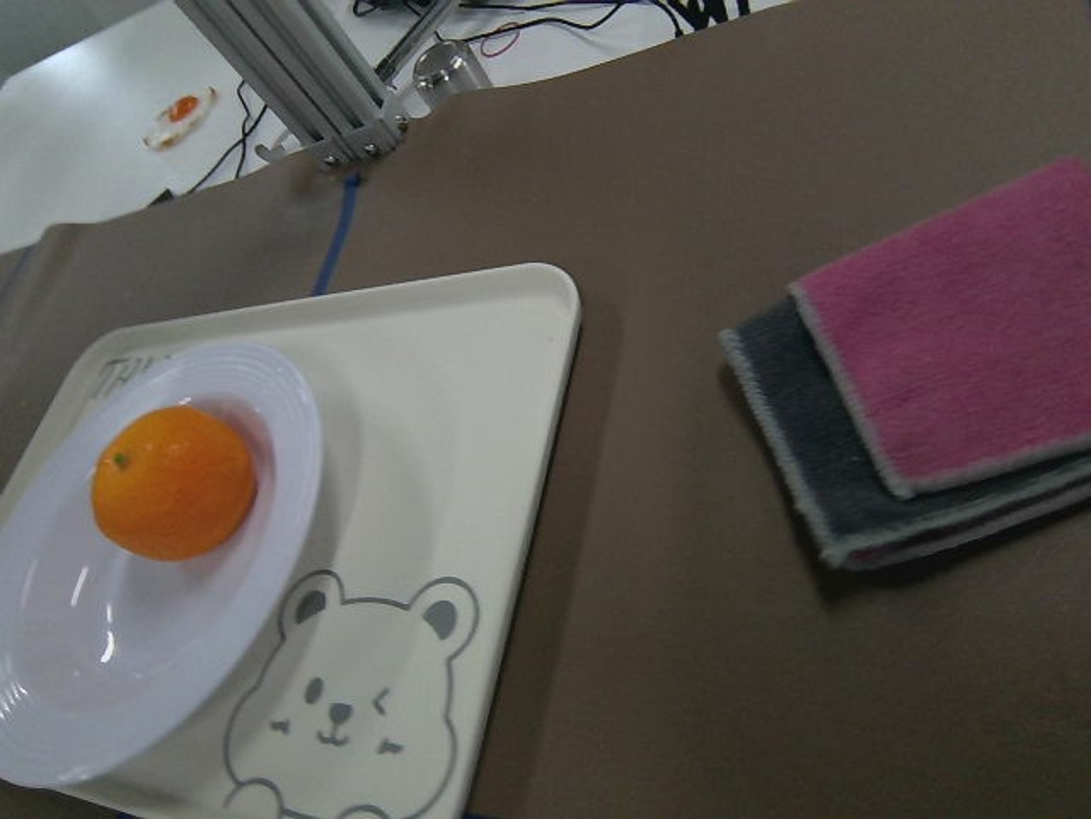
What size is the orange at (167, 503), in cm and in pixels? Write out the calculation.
True size ≈ 7.4 cm
Edges: (150, 558), (199, 409)
Size in the image = √((199 - 150)² + (558 - 409)²) = 157 px
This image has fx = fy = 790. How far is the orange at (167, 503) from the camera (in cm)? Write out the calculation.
Distance = focal length × true size / size in the image = 790 × 7.4 / 157 = 37.2 cm
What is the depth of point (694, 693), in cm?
26.0
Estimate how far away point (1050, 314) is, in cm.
25.1
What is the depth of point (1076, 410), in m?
0.233
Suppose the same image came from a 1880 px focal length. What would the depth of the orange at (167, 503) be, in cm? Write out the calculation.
Distance = focal length × true size / size in the image = 1880 × 7.4 / 157 = 88.6 cm
